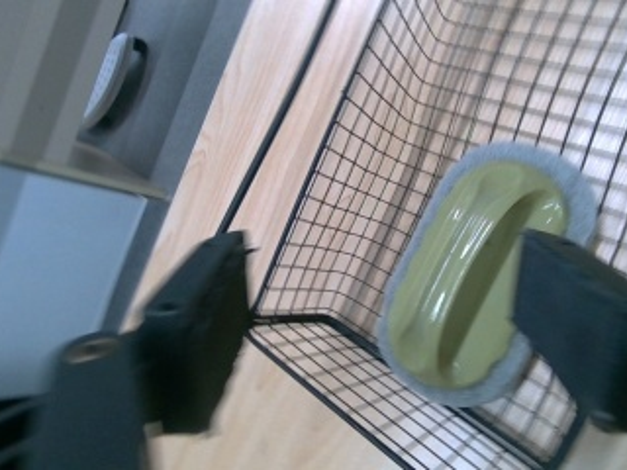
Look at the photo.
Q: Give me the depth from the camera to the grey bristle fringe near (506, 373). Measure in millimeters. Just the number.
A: 189
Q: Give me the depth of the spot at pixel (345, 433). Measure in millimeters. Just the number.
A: 266
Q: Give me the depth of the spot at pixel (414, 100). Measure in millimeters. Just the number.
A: 267
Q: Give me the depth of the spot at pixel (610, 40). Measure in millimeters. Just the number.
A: 206
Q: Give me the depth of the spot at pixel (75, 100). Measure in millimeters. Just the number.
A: 1170
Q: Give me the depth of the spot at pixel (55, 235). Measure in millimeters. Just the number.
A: 1240
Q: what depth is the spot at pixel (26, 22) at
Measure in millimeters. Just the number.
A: 1040
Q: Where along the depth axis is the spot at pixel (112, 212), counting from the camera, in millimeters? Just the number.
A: 1326
